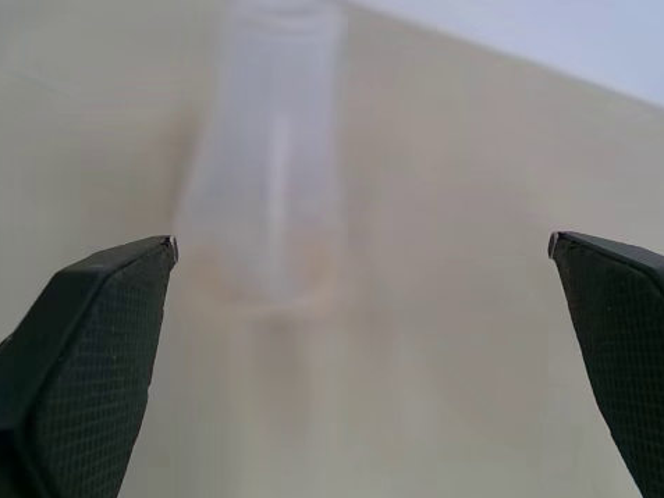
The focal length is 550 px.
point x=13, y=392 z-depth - 5.8 cm
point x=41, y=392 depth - 5.8 cm
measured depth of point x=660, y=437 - 7.1 cm
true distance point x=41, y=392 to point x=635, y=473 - 7.6 cm
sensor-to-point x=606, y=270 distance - 8.2 cm
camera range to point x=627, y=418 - 7.8 cm
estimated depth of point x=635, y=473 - 7.6 cm
